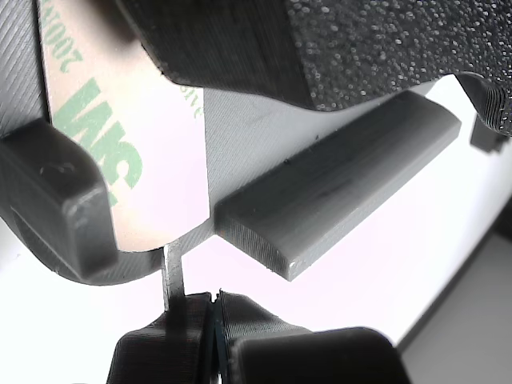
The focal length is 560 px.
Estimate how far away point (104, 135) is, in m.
0.084
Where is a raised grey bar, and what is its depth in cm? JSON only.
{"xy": [336, 185], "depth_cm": 12.9}
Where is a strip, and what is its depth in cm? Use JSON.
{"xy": [121, 143], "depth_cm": 8.8}
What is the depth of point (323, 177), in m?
0.130
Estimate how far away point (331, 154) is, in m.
0.138
